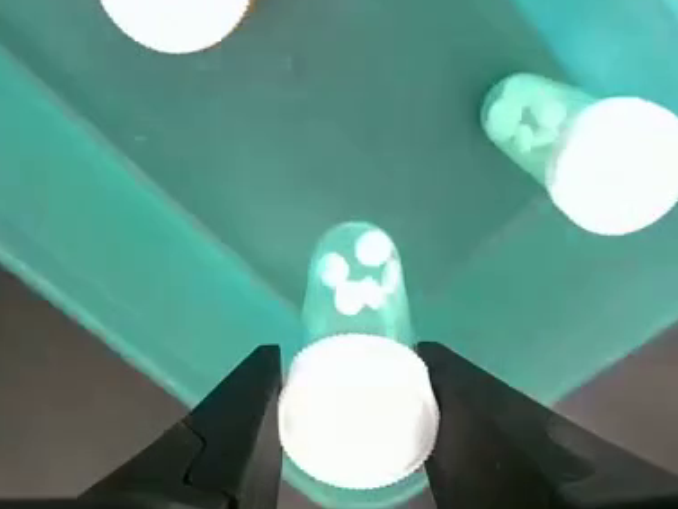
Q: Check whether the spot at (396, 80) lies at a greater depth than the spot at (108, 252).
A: yes
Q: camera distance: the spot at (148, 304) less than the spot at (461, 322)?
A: yes
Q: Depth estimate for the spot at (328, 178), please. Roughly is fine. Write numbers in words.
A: one hundred eighty-four millimetres
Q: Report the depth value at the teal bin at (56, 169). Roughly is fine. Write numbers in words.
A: one hundred fifty-one millimetres
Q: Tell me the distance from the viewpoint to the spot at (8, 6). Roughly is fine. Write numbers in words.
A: one hundred sixty millimetres
